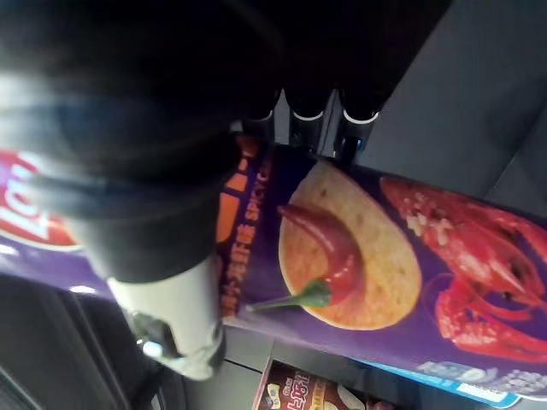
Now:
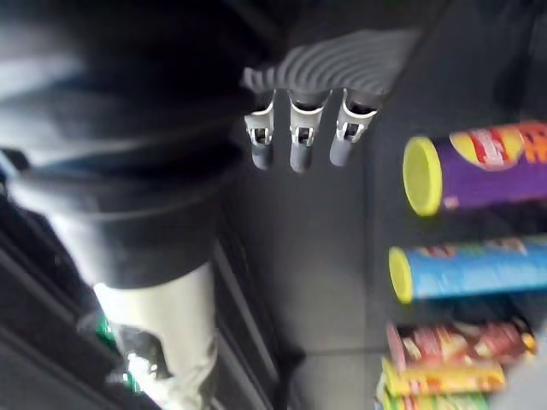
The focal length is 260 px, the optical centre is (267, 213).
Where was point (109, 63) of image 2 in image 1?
on the gripper
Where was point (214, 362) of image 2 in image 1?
on the gripper
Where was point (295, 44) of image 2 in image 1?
moved
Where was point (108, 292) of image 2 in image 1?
on the gripper
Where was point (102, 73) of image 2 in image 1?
on the gripper
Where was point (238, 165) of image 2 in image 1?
on the gripper
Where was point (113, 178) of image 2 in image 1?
on the gripper
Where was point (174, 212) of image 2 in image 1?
on the gripper
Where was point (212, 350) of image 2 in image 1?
on the gripper
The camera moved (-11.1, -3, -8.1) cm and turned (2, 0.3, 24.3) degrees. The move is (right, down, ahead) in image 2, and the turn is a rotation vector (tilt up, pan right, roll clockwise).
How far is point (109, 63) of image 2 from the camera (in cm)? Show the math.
Same point in image 1: it moves with the camera, so can't triangulate
Estimated depth ≈ 3.7 cm
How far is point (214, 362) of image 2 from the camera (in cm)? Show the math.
Same point in image 1: it moves with the camera, so can't triangulate
Estimated depth ≈ 8.3 cm
